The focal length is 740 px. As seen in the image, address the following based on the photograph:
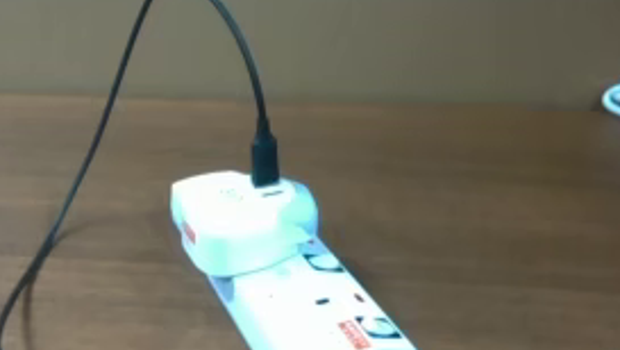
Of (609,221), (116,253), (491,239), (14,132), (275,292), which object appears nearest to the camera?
(275,292)

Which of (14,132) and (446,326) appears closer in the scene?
(446,326)

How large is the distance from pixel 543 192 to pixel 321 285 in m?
0.224

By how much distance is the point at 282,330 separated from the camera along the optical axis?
0.353 metres

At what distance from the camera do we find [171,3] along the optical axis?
1.978 feet

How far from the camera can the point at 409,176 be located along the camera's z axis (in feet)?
1.789

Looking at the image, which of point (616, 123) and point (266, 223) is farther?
point (616, 123)

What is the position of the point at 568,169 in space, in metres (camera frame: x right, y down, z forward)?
(0.190, -0.005, 0.572)

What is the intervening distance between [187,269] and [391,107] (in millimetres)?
283

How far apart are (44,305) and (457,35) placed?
1.356ft

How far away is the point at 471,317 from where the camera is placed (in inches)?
16.24

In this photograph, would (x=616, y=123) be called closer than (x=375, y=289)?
No

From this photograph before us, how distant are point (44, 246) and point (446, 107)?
1.206 feet

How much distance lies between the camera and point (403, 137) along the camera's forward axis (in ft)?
1.961

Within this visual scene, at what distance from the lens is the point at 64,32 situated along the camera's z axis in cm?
60.7

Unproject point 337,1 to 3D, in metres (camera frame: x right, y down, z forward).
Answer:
(0.022, -0.146, 0.615)

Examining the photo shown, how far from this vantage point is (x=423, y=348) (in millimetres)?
387

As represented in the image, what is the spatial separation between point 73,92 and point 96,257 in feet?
0.834

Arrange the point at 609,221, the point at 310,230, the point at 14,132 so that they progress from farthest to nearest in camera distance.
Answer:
the point at 14,132 > the point at 609,221 > the point at 310,230

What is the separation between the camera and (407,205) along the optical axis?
0.507 m

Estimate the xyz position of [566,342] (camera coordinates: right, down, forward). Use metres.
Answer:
(0.130, 0.085, 0.401)

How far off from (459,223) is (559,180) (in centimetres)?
10.9

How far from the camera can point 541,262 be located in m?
0.464
